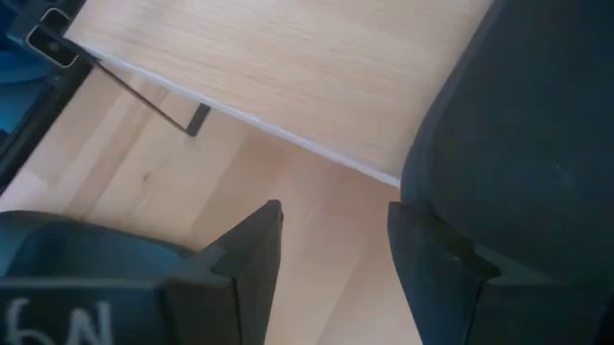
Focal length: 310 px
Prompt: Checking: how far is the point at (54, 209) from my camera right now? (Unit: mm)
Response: Approximately 304mm.

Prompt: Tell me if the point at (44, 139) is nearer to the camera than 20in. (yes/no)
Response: Yes.

